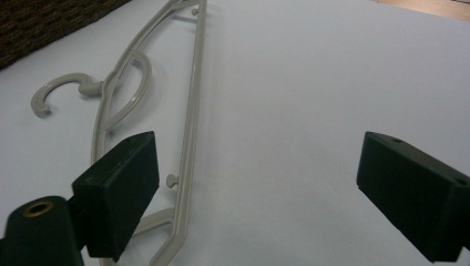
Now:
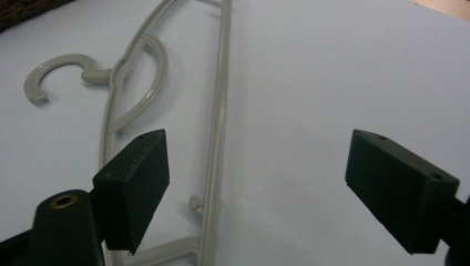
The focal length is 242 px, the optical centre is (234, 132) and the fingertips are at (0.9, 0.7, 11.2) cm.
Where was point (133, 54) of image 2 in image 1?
[122, 68]
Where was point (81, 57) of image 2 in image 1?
[79, 75]
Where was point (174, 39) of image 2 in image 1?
[159, 53]
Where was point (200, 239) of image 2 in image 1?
[174, 211]
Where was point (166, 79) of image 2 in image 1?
[150, 85]
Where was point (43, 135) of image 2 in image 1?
[46, 141]
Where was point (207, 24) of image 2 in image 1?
[188, 39]
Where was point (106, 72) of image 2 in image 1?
[99, 84]
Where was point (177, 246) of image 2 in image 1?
[155, 218]
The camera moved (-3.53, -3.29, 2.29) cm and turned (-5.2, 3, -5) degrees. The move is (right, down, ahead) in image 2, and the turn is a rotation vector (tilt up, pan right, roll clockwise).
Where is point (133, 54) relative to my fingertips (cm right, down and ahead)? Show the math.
Match in image 1: (122, 68)
Lens distortion: small
Corrected for the turn = (122, 68) rotated by (5.2, -3, 5) degrees = (110, 31)
Shift in x = 110 - 133 = -23 px
Pixels from centre = 110 - 234 = -124 px
Depth = (focal length · move right - pixels from centre · move ahead) / shift = (242 · (-3.53) - (-124) · 2.29) / (-23) = (-854.26 - (-283.96)) / (-23) = -570.3 / (-23) = 24.8 cm
Right of the camera = (x - centre x) · depth / focal length = (133 - 234) · 24.8 / 242 = -10.4 cm
Down from the camera = (y - centre y) · depth / focal length = (54 - 132) · 24.8 / 242 = -8.0 cm
Offset = (right, down, depth) - fingertips = (-10.4, -8.0, 24.8) - (0.9, 0.7, 11.2) = (-11.3, -8.7, 13.6) cm
Would the fingertips close on that exact spot? no
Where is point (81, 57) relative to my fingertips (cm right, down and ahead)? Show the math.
Match in image 1: (79, 75)
Lens distortion: small
Corrected for the turn = (79, 75) rotated by (5.2, -3, 5) degrees = (63, 34)
Shift in y = 34 - 57 = -23 px
Pixels from centre = 34 - 132 = -98 px
Depth = (focal length · move down - pixels from centre · move ahead) / shift = (242 · (-3.29) - (-98) · 2.29) / (-23) = (-796.18 - (-224.42)) / (-23) = -571.76 / (-23) = 24.9 cm
Right of the camera ≈ -15.9 cm
Down from the camera ≈ -7.9 cm
Offset = (right, down, depth) - fingertips = (-15.9, -7.9, 24.9) - (0.9, 0.7, 11.2) = (-16.8, -8.6, 13.7) cm
Would the fingertips close on that exact spot? no
